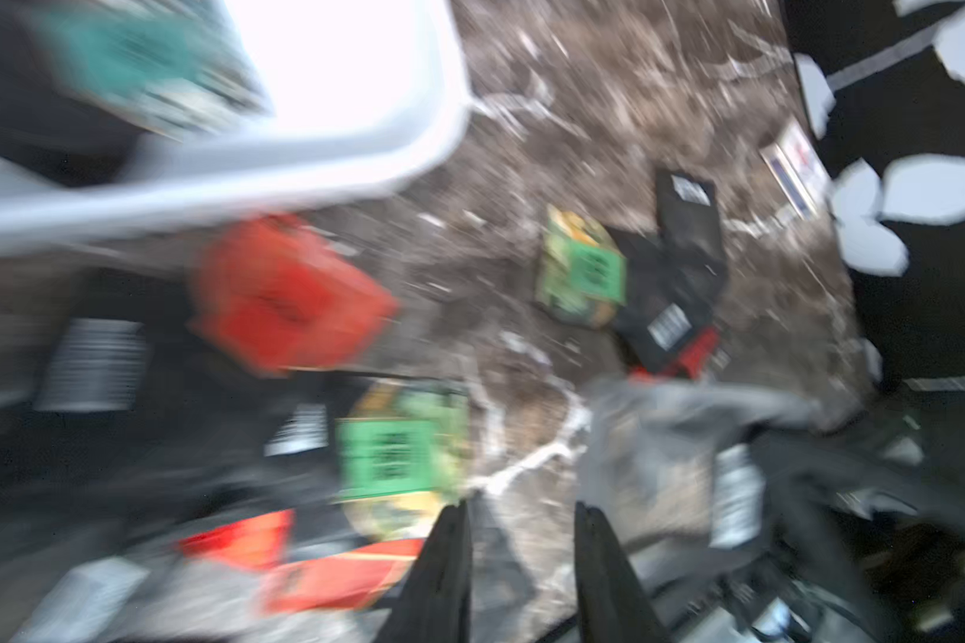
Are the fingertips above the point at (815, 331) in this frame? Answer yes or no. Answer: No
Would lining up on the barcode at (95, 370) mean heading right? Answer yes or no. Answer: No
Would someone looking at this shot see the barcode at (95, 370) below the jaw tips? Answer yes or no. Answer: No
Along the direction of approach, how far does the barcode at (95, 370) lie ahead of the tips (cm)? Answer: ~7 cm
